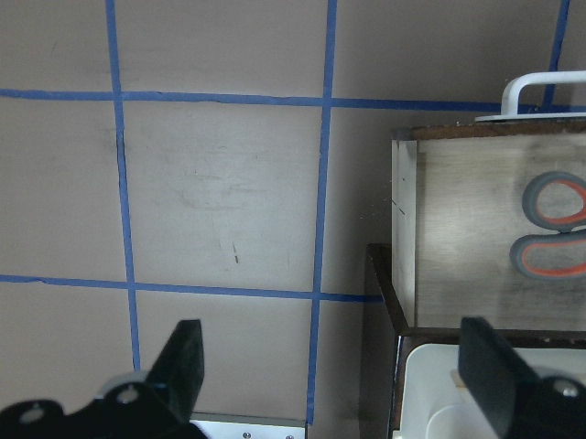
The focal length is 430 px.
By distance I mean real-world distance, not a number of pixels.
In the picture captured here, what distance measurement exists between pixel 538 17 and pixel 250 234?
1.279 feet

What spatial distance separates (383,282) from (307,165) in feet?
0.545

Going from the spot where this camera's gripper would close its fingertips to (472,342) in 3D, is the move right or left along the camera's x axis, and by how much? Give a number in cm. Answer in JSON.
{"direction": "right", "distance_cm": 4.2}

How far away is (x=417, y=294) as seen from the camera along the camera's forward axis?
38.9 cm

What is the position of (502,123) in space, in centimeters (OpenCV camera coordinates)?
(13.9, -6.6, 29.4)

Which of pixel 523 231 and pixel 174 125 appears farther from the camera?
pixel 174 125

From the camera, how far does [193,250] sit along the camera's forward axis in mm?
530

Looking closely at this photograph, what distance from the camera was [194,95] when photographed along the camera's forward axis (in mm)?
480

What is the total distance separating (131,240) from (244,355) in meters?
0.207

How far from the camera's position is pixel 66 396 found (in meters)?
0.597

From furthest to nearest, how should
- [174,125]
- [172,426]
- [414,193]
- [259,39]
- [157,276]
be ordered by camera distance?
[157,276], [174,125], [259,39], [414,193], [172,426]

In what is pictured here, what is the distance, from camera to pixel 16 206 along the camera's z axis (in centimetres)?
52.8

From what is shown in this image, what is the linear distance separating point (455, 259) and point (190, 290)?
32.7 cm

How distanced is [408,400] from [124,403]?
27.3 cm

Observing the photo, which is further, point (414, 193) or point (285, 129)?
point (285, 129)

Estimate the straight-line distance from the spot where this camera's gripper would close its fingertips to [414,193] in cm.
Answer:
20.5

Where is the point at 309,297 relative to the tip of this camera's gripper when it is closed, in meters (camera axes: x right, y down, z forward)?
(-0.001, 0.061, 0.378)

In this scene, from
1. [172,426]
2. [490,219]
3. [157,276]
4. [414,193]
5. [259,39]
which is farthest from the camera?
[157,276]

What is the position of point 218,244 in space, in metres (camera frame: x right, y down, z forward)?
(-0.101, 0.033, 0.526)

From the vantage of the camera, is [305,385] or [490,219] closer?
[490,219]

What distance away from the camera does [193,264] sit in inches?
21.06

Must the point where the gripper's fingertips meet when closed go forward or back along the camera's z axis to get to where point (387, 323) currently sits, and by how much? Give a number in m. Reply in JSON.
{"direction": "forward", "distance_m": 0.193}

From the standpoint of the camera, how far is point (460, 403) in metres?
0.306

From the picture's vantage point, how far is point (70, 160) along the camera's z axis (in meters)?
0.509

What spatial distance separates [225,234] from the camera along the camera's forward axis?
0.522 meters

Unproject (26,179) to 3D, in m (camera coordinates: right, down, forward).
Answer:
(-0.333, -0.047, 0.519)

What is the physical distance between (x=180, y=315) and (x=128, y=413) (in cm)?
48.5
